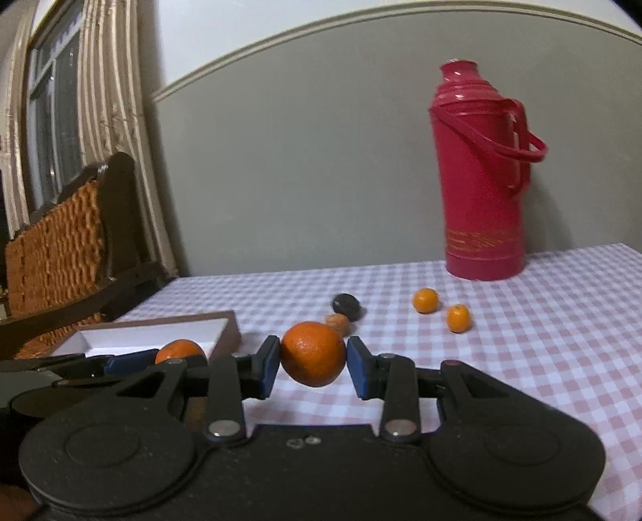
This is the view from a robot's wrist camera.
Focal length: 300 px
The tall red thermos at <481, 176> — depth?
About 0.373 m from the camera.

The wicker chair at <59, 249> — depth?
About 0.726 m from the camera.

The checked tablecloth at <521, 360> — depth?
About 0.233 m from the camera.

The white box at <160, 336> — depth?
About 0.392 m from the camera.

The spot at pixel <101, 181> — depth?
About 0.614 m from the camera.

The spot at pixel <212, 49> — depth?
About 0.590 m from the camera.

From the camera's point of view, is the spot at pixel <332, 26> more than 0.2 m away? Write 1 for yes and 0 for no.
1

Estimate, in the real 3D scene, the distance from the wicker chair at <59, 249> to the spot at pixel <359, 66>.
Around 1.024 m.

